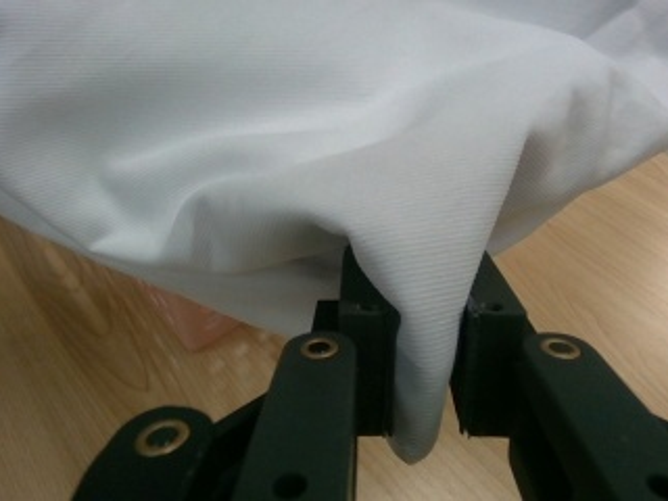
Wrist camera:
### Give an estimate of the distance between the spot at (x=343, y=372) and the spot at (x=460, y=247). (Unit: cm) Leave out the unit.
3.0

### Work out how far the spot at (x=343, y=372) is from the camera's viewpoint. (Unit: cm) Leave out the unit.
6.5

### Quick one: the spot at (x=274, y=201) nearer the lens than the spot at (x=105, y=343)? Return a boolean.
True

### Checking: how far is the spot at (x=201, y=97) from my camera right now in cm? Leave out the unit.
10.7

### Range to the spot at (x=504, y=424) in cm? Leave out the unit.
7.6

